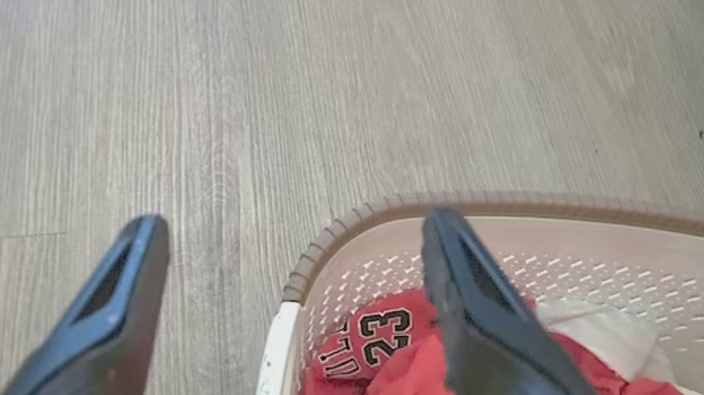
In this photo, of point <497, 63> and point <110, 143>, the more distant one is point <497, 63>.
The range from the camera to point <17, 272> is 41.7 cm.
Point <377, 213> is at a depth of 30.7 cm.
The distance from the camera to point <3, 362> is 39.2 cm.
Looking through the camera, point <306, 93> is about 50.4 cm away.
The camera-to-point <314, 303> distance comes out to 31.9 cm.
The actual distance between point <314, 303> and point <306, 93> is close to 23.0 cm.
